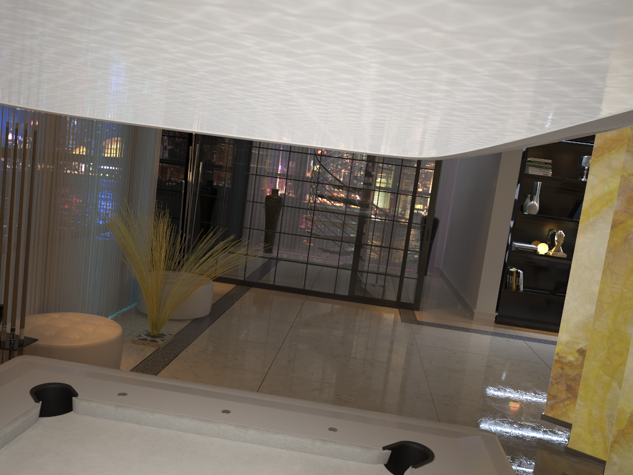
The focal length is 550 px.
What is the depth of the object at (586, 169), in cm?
663.6
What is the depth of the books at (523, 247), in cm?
676.2
